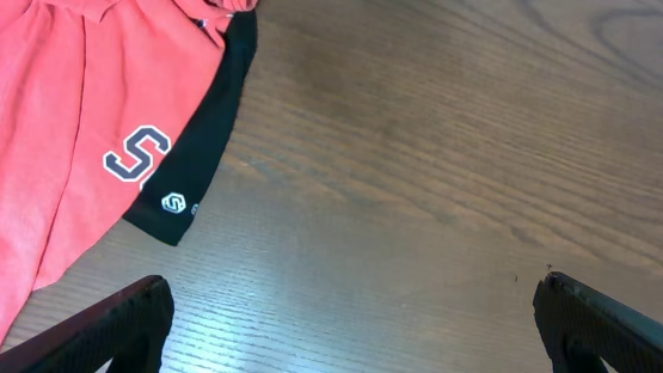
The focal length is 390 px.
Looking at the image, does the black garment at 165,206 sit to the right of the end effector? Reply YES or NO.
NO.
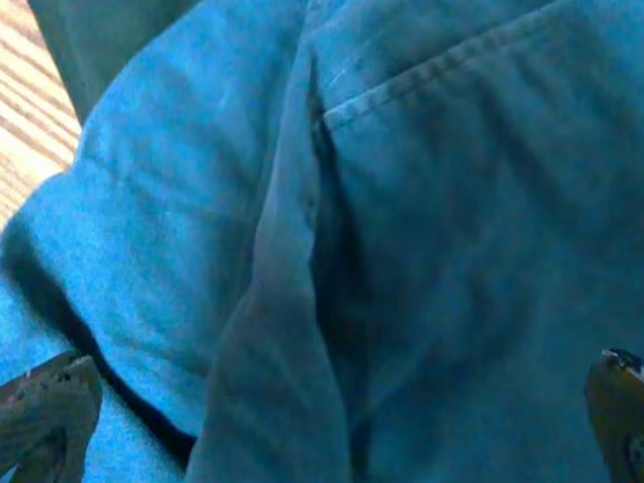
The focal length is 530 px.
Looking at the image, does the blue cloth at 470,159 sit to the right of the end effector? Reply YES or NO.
YES.
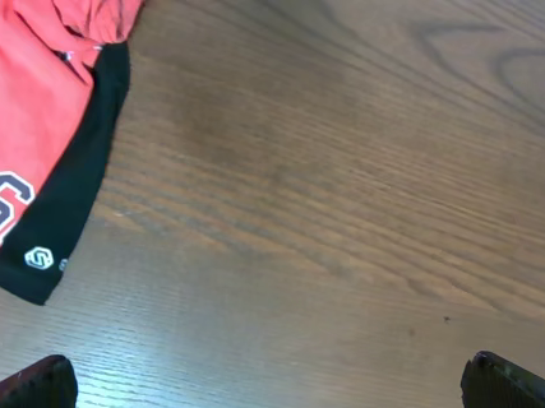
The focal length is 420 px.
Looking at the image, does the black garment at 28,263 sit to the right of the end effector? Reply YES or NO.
NO.
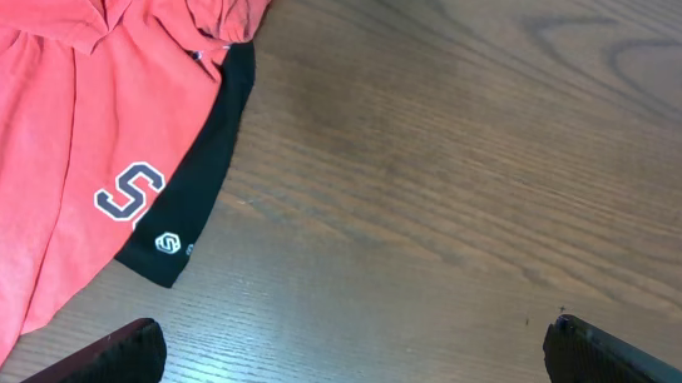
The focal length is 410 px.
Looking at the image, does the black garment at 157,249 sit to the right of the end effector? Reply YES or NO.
NO.
